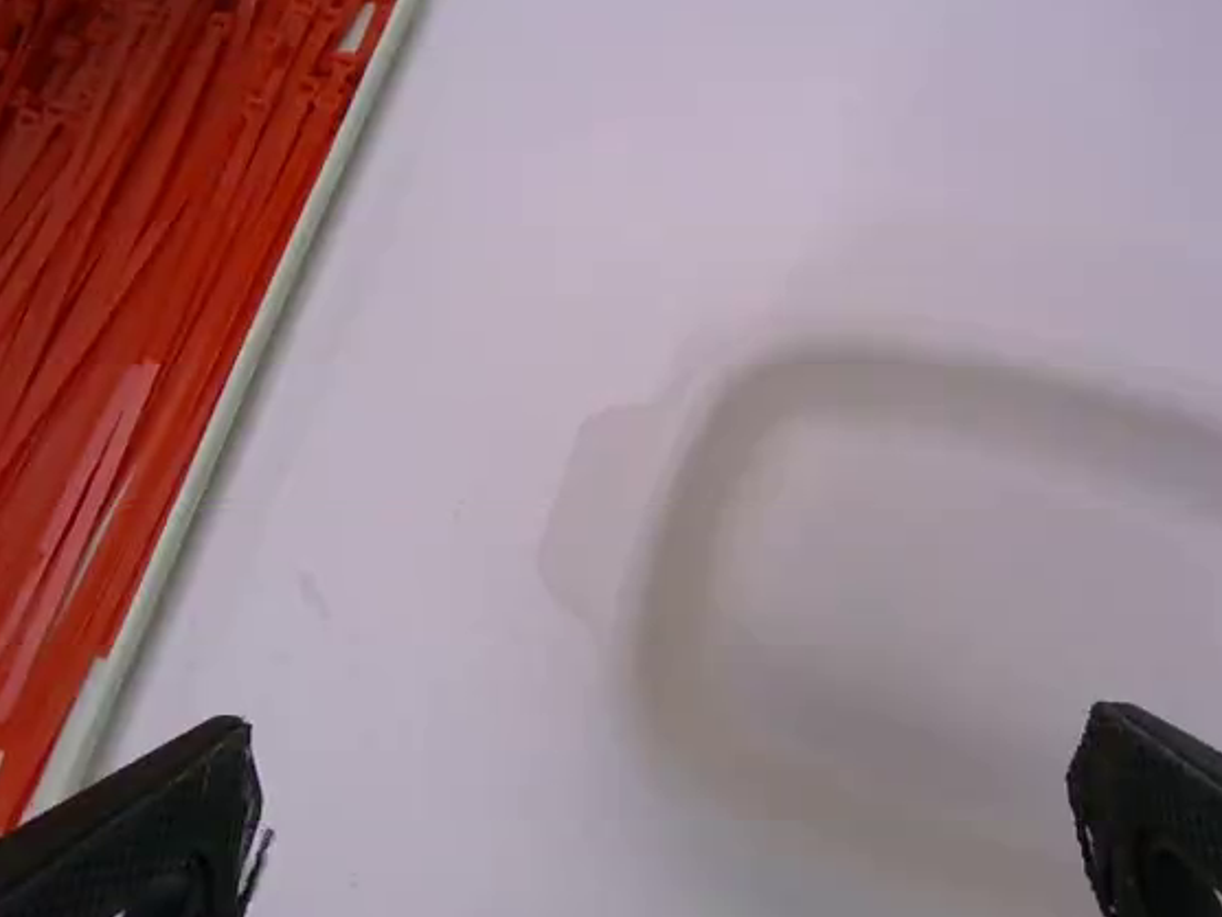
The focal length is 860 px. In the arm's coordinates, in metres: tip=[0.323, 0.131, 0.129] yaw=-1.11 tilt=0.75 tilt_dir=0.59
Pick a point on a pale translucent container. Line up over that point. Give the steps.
Pale translucent container: pixel (948, 589)
Where the gripper would land: (743, 725)
Offset right in the image ≈ 0.061 m
Offset up in the image ≈ 0.038 m
Image right, in the arm's axes = (cos(yaw), sin(yaw)) = (cos(-1.11), sin(-1.11)) = (0.445, -0.896)
Image up, in the arm's axes = (-sin(yaw), cos(yaw)) = (0.896, 0.445)
Move = offset right × image right + offset up × image up = 0.061 × (0.445, -0.896) + 0.038 × (0.896, 0.445) = (0.061, -0.038) m
Goal = tip + move = (0.323, 0.131) + (0.061, -0.038) = (0.384, 0.093) m
Length of the move = √(0.061² + (-0.038)²) = 0.072 m
Lined up to begin with (within 0.02 m)? 0.072 ≥ 0.02, so no
